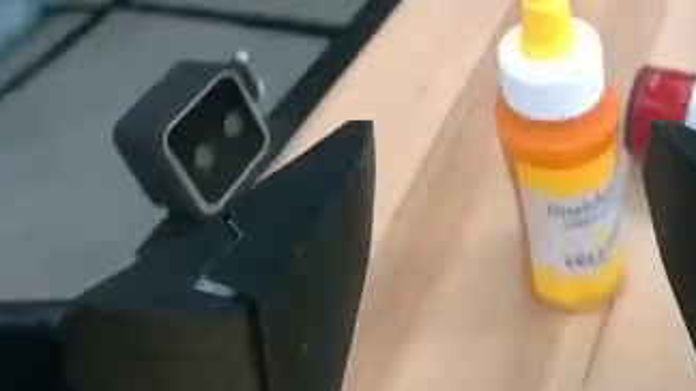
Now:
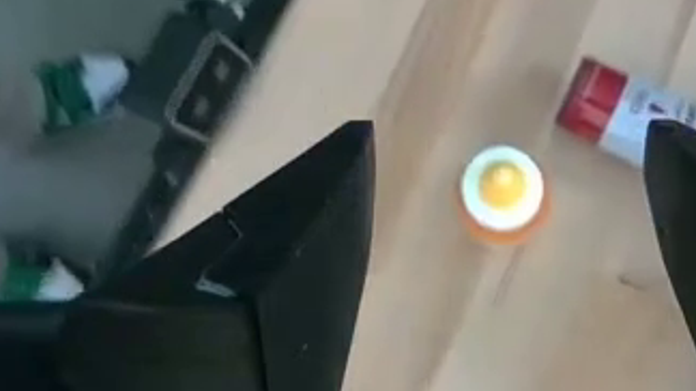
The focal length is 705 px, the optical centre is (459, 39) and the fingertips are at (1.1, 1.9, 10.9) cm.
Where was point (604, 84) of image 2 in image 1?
[669, 86]
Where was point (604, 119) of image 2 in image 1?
[680, 112]
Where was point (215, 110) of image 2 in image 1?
[224, 172]
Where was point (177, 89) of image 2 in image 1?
[170, 115]
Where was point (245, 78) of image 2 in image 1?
[266, 154]
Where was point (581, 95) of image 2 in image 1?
[644, 99]
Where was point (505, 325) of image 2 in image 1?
out of view
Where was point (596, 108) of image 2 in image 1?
[666, 105]
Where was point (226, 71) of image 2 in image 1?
[238, 126]
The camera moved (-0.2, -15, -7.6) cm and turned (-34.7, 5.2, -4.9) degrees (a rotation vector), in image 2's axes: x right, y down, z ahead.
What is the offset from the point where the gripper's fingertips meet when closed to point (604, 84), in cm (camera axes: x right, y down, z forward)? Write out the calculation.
Same point in image 1: (669, 86)
Lens distortion: small
With the camera's turn undone = (669, 86) rotated by (34.7, -5.2, 4.9) degrees = (640, -358)
Parallax in y = -358 - 84 = -442 px
Pixels from centre = -358 - 39 = -397 px
Depth = (focal length * move down - pixels from centre * move ahead) / parallax = (705 * (-15) - (-397) * (-7.6)) / (-442) = (-10575 - 3017.2) / (-442) = -13592.2 / (-442) = 30.8 cm
Right of the camera = (x - centre x) * depth / focal length = (604 - 459) * 30.8 / 705 = 6.3 cm
Down from the camera = (y - centre y) * depth / focal length = (84 - 39) * 30.8 / 705 = 2.0 cm
Offset = (right, down, depth) - fingertips = (6.3, 2.0, 30.8) - (1.1, 1.9, 10.9) = (5.2, 0.1, 19.9) cm
Is that point where the fingertips would close? no
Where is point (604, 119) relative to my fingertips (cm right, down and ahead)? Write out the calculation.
Same point in image 1: (680, 112)
Lens distortion: small
With the camera's turn undone = (680, 112) rotated by (34.7, -5.2, 4.9) degrees = (645, -325)
Parallax in y = -325 - 119 = -444 px
Pixels from centre = -325 - 39 = -364 px
Depth = (focal length * move down - pixels from centre * move ahead) / parallax = (705 * (-15) - (-364) * (-7.6)) / (-444) = (-10575 - 2766.4) / (-444) = -13341.4 / (-444) = 30.0 cm
Right of the camera = (x - centre x) * depth / focal length = (604 - 459) * 30.0 / 705 = 6.2 cm
Down from the camera = (y - centre y) * depth / focal length = (119 - 39) * 30.0 / 705 = 3.4 cm
Offset = (right, down, depth) - fingertips = (6.2, 3.4, 30.0) - (1.1, 1.9, 10.9) = (5.1, 1.5, 19.1) cm
Is that point where the fingertips would close? no
